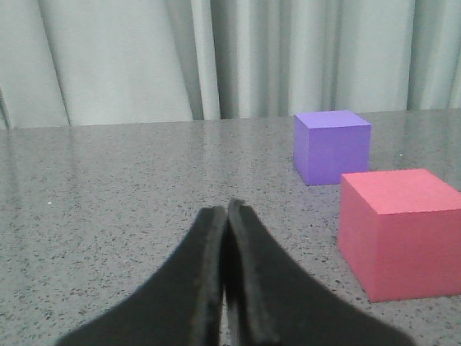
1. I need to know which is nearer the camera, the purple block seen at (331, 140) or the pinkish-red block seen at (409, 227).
That's the pinkish-red block.
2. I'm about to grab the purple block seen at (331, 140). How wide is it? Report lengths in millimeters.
Looks like 78 mm.
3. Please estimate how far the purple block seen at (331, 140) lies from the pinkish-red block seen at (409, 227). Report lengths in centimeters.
Looks like 16.7 cm.
